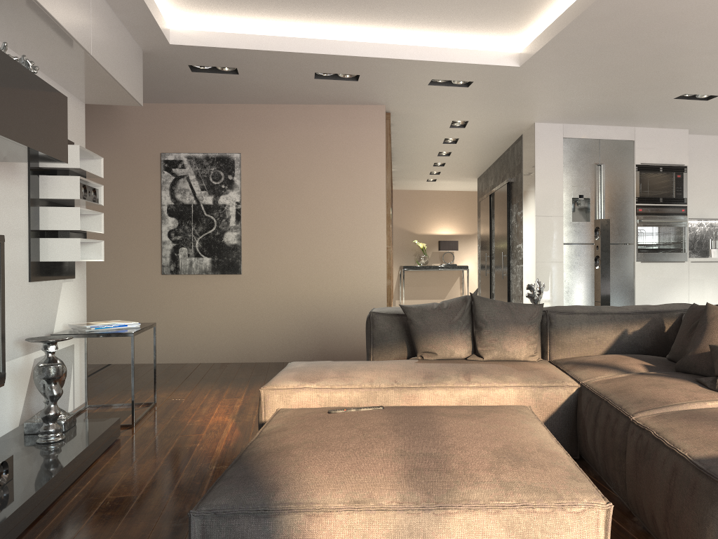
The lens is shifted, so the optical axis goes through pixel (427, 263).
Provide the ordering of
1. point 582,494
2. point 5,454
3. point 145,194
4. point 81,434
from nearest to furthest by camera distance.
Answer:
point 582,494 < point 5,454 < point 81,434 < point 145,194

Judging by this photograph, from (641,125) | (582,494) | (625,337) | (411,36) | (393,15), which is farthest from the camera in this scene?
(641,125)

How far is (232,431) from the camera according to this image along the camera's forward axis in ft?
11.7

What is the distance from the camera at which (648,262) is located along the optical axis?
7.09 m

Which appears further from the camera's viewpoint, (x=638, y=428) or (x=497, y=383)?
(x=497, y=383)

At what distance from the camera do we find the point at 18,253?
3303 millimetres

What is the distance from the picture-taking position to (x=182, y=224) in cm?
591

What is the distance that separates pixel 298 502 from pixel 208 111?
17.0ft

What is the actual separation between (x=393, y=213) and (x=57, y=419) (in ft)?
34.2

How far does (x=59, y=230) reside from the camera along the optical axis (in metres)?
3.62

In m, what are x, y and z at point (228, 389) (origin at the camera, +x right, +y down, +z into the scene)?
(-1.53, 0.97, 4.75)

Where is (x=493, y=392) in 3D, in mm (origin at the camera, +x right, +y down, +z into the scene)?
(320, 623, 2976)

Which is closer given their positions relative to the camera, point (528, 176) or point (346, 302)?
point (346, 302)

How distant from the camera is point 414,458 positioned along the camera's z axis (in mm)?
1743

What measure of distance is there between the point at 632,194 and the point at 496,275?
2684mm

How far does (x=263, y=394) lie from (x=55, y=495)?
0.91 m

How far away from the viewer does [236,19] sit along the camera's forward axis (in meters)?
4.35

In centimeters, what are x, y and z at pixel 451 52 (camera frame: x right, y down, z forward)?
(19, -161, 473)

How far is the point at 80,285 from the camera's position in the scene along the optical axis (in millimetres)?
4238

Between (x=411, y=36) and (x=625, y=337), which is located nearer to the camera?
(x=625, y=337)

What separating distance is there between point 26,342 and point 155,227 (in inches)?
106

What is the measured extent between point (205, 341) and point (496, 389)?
3.88m

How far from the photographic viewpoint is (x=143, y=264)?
593 centimetres
